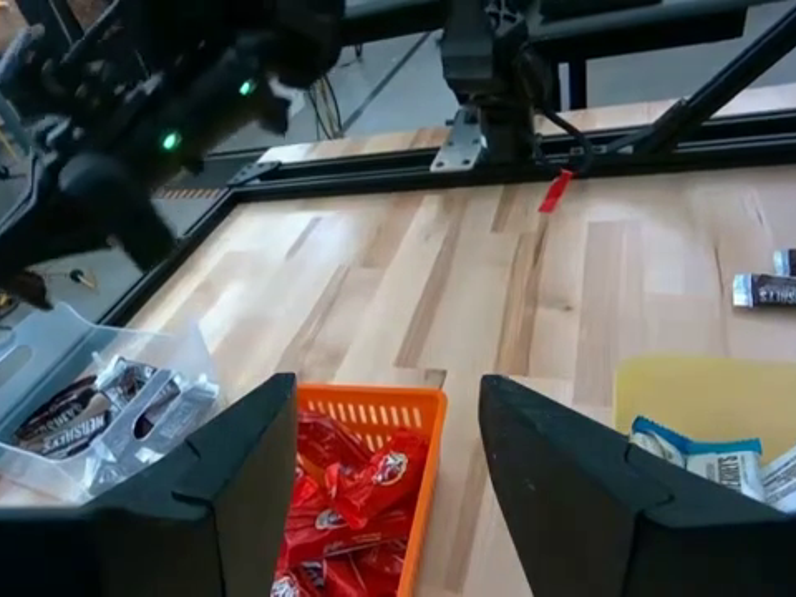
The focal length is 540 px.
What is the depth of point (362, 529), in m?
0.272
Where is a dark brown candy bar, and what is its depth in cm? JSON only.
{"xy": [762, 291], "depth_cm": 35.8}
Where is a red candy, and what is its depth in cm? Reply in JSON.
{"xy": [367, 490], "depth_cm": 28.1}
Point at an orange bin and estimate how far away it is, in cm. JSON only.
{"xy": [375, 412], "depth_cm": 33.2}
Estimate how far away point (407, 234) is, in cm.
56.6
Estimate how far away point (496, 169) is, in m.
0.591
